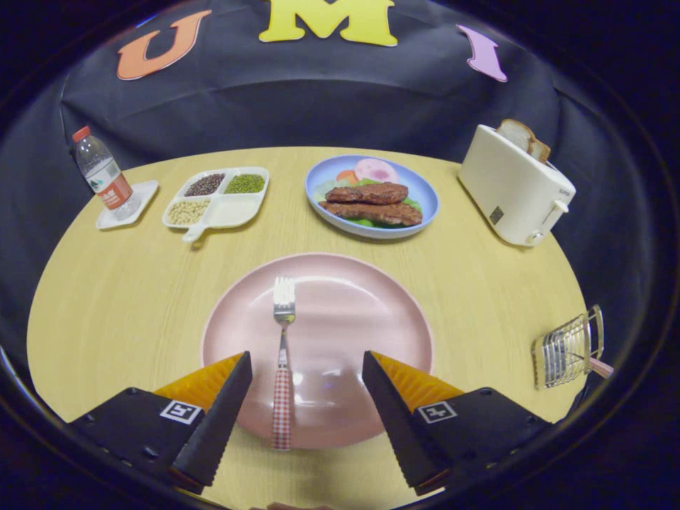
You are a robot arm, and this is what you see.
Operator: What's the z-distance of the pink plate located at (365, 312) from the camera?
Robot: 21.9 cm.
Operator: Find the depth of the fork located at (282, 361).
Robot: 16.9 cm.
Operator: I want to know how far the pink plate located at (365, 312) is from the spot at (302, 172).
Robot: 30.9 cm.
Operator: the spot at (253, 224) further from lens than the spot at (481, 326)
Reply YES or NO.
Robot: YES.
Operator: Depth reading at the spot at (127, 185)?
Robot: 24.0 cm.
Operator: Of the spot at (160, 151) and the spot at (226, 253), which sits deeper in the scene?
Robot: The spot at (160, 151).
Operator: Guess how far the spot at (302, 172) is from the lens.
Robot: 39.2 cm.
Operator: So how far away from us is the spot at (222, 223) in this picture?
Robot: 26.2 cm.
